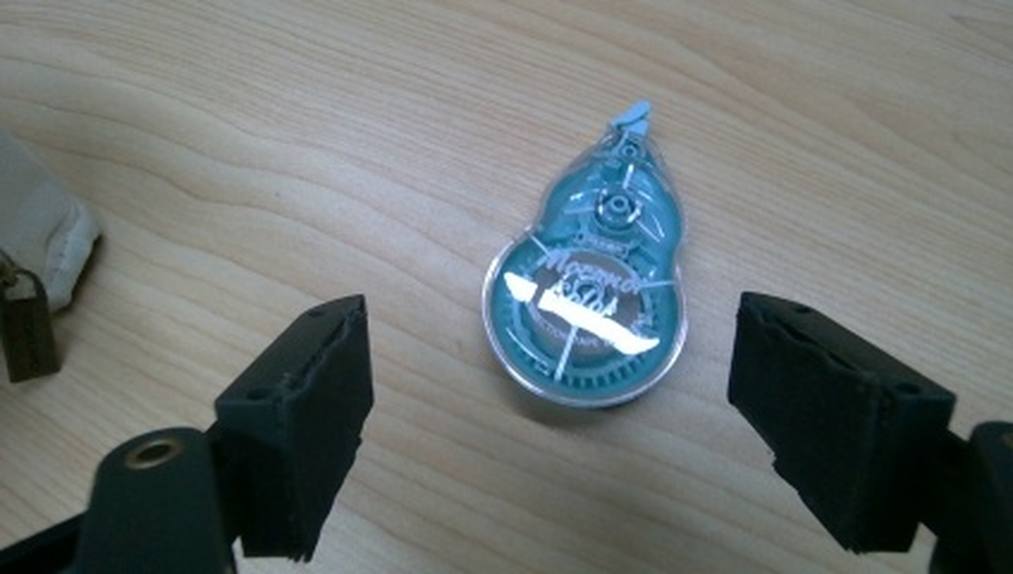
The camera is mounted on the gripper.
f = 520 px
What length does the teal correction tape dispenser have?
I'd guess 7.0cm.
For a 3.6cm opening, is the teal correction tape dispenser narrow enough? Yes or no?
no
